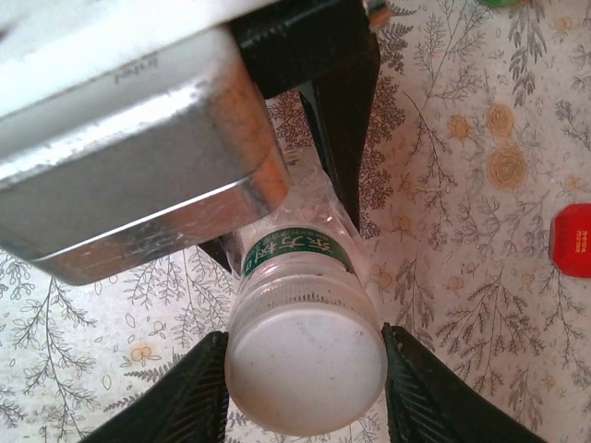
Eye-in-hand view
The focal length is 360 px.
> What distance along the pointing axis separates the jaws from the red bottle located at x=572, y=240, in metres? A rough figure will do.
about 0.18 m
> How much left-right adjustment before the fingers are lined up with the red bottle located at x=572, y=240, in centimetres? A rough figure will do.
right 22 cm
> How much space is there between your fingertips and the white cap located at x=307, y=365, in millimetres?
about 17 mm
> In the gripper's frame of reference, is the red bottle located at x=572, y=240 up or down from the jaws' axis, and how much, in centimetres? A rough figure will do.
down 7 cm
